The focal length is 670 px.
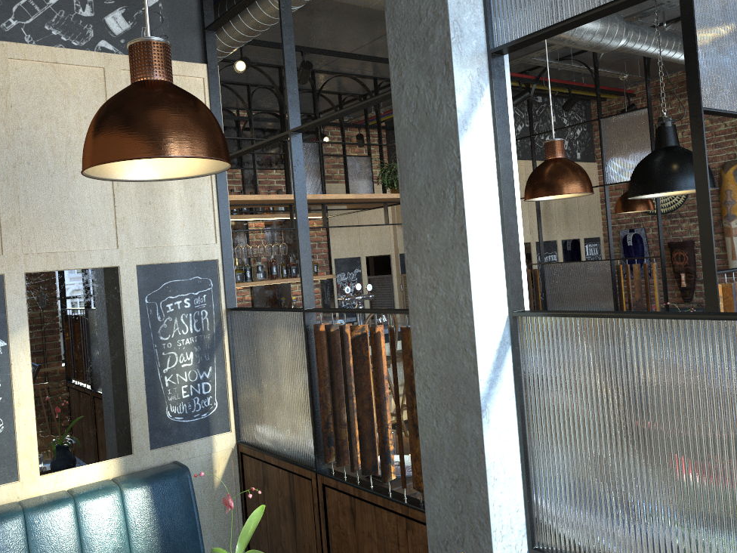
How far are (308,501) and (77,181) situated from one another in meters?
1.54

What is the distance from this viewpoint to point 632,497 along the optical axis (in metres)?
1.53

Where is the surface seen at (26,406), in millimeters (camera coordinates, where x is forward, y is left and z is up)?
(2393, 1273, -488)

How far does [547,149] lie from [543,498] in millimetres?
2479

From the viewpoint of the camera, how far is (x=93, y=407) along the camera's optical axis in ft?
8.38

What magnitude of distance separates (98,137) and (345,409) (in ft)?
4.30

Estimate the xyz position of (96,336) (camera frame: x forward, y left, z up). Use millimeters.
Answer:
(2570, 1082, -240)

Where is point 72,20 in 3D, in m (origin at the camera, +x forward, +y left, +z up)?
(2.56, 1.19, 1.03)

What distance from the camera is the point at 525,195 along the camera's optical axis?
3785mm

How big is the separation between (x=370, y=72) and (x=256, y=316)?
400 centimetres

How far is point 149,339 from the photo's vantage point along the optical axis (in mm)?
2709

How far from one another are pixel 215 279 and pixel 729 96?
7.72 feet

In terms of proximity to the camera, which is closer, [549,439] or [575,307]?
[549,439]

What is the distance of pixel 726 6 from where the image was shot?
9.86 feet

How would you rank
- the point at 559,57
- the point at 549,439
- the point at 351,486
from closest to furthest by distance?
the point at 549,439
the point at 351,486
the point at 559,57

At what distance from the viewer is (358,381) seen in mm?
2241

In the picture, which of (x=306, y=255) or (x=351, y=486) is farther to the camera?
(x=306, y=255)

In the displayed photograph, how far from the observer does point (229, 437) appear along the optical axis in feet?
9.59

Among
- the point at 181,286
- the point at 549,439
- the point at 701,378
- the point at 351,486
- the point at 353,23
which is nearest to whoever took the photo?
the point at 701,378

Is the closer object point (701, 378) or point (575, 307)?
point (701, 378)

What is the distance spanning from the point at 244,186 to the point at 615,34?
3853mm

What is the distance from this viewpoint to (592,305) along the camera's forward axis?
6.33m

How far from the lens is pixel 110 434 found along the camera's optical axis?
2.60 meters
